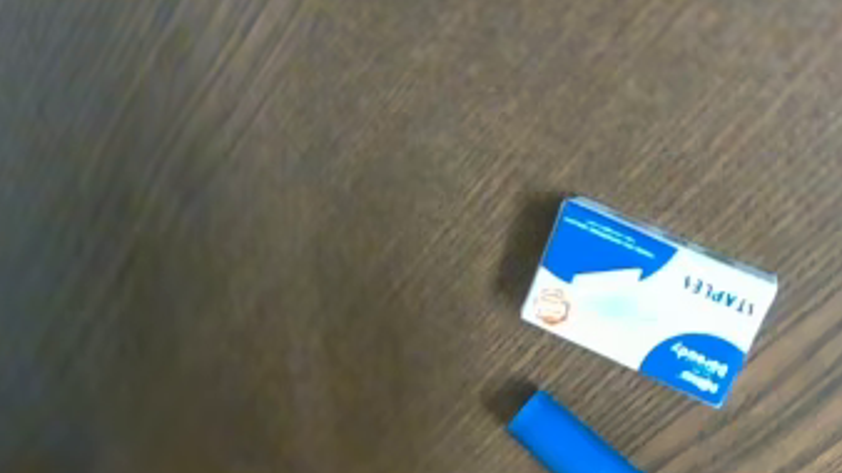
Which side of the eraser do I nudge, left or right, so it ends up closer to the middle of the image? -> Right
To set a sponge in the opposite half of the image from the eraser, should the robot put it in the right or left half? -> Left
